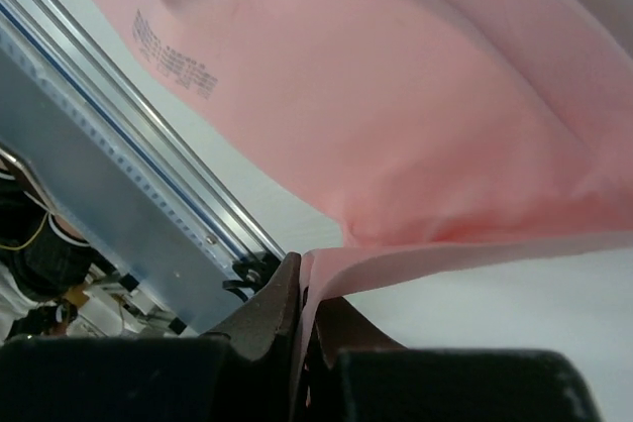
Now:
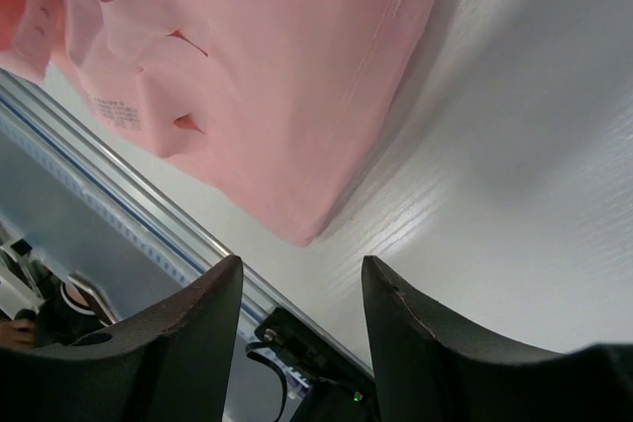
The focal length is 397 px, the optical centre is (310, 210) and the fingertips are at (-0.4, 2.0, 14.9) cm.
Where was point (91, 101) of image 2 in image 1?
[156, 47]
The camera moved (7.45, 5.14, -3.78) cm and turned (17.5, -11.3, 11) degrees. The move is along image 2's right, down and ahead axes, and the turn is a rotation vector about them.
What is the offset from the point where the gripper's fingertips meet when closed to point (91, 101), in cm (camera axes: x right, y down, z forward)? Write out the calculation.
Same point in image 1: (156, 47)
Lens distortion: small
With the camera's turn undone = (156, 47) rotated by (-17.5, 11.3, -11) degrees = (234, 202)
Disparity in x = 234 - 91 = 143 px
Pixels from centre = 234 - 310 = -76 px
Depth = (focal length * move right - pixels from centre * move ahead) / disparity = (397 * 7.45 - (-76) * (-3.78)) / 143 = (2957.65 - 287.28) / 143 = 2670.37 / 143 = 18.7 cm
Right of the camera ≈ -10.5 cm
Down from the camera ≈ -5.2 cm
Offset = (right, down, depth) - fingertips = (-10.5, -5.2, 18.7) - (-0.4, 2.0, 14.9) = (-10.1, -7.2, 3.8) cm
Would the fingertips close on that exact spot? no
